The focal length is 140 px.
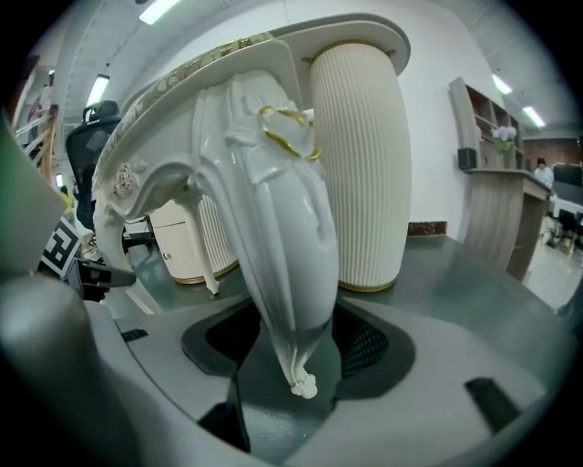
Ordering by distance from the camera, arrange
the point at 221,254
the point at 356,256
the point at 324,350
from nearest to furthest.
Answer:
1. the point at 324,350
2. the point at 356,256
3. the point at 221,254

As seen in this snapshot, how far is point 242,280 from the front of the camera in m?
0.478

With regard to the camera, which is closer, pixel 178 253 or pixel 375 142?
pixel 375 142

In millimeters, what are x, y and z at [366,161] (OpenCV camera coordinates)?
(159, -148, 256)

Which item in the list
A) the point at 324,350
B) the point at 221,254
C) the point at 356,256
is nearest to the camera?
the point at 324,350

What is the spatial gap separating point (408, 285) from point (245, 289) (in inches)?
22.11

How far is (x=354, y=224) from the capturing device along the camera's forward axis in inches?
12.55

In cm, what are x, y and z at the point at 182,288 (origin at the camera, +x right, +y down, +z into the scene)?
(-44.9, 23.6, 44.9)

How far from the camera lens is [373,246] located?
32.1 cm

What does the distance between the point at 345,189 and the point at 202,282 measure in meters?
0.595

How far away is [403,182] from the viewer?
0.271m

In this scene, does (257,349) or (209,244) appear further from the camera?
(209,244)

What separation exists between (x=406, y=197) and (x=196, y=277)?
747 millimetres

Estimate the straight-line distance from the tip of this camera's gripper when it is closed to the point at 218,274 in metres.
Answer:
0.497

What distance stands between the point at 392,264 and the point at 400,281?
0.132 metres

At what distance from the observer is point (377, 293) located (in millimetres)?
369

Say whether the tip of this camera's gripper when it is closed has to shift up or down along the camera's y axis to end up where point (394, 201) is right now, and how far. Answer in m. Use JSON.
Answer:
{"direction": "up", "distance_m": 0.124}

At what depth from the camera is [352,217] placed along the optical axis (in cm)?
31.5

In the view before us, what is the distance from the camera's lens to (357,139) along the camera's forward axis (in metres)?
0.246

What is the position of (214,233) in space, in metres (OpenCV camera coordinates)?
(-0.281, 0.011, 0.455)

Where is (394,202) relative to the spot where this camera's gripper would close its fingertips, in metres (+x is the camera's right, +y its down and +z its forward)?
(0.253, -0.120, 0.176)

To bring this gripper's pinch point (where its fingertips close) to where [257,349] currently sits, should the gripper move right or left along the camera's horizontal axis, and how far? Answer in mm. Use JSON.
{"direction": "left", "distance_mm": 73}

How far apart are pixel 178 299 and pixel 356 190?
2.227 ft

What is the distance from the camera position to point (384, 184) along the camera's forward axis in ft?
0.876

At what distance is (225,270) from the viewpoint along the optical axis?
0.515m

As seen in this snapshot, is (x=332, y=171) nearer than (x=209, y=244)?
Yes

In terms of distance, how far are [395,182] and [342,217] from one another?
0.152 m
